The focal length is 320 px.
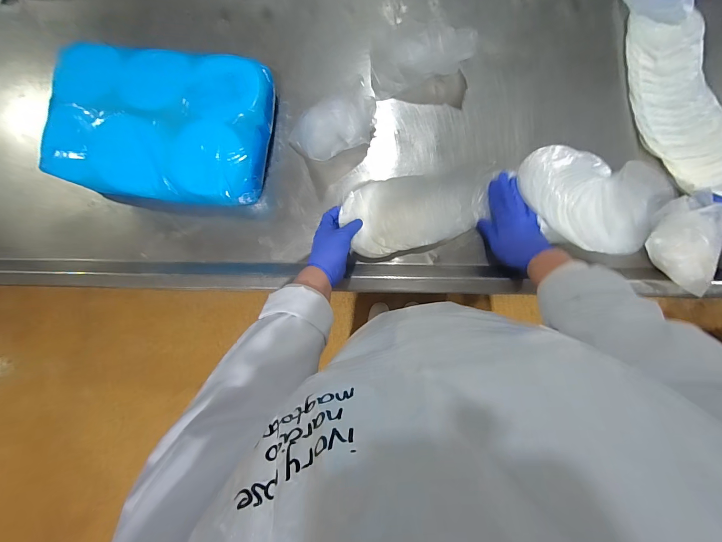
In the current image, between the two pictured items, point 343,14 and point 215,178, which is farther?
point 343,14

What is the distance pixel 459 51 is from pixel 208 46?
481 mm

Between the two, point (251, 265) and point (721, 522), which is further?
point (251, 265)

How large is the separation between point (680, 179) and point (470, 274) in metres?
0.381

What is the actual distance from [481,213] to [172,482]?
54.5cm

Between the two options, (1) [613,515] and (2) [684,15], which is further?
(2) [684,15]

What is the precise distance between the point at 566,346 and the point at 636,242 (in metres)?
0.482

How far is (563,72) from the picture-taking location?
1.962ft

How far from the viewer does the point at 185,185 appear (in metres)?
0.559

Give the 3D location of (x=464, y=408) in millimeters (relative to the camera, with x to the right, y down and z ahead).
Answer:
(50, 66, 156)

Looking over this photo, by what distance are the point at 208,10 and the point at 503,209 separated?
700 mm

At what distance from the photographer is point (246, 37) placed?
25.32 inches

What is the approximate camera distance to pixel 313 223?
1.962 feet

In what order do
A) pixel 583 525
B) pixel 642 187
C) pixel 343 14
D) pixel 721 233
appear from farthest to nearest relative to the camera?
pixel 343 14
pixel 642 187
pixel 721 233
pixel 583 525

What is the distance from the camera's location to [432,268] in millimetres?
575

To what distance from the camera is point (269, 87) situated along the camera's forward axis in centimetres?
57.6

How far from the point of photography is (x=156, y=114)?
1.799 ft

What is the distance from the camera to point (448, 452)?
0.133m

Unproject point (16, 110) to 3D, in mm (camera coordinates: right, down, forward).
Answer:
(-697, -324, 656)

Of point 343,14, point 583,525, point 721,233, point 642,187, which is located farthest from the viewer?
point 343,14

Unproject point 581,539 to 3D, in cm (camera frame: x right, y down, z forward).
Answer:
(7.2, 8.8, 10.6)

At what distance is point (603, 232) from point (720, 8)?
0.483 metres

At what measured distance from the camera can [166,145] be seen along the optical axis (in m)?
0.551
